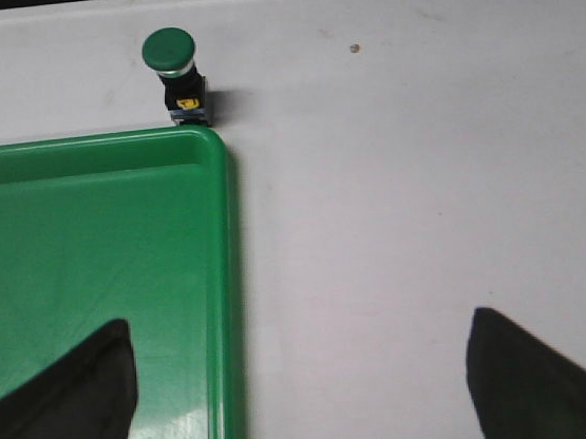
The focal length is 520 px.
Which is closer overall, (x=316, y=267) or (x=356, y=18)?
(x=316, y=267)

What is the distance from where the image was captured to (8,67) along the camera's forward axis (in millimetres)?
470

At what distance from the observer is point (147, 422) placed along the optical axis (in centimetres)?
33.1

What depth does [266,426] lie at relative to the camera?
326 millimetres

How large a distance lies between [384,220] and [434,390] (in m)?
0.121

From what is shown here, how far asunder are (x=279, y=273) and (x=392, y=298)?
80 millimetres

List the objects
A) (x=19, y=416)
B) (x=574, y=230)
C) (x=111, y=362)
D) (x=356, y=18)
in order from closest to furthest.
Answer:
(x=19, y=416) < (x=111, y=362) < (x=574, y=230) < (x=356, y=18)

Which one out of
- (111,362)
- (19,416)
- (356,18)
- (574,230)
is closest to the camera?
(19,416)

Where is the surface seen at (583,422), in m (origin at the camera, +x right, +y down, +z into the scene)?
(0.040, 0.028, 0.073)

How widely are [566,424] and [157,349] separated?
30.8 cm

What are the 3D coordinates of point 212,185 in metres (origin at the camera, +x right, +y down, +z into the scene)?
(-0.058, -0.025, 0.377)

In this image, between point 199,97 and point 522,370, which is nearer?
point 522,370

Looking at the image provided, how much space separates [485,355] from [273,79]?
1.223 feet

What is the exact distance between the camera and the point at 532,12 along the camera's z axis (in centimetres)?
45.3

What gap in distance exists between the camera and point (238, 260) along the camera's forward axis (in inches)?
14.72

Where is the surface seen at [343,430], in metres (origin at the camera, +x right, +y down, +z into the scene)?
(0.031, 0.129, 0.323)

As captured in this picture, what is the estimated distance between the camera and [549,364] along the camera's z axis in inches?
3.47

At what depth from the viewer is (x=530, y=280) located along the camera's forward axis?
354 mm

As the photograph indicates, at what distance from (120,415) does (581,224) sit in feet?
1.167

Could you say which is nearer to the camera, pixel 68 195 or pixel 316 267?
pixel 316 267

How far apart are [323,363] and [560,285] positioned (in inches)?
6.57

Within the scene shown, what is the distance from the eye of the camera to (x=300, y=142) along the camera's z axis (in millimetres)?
413

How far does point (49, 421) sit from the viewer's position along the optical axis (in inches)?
3.09
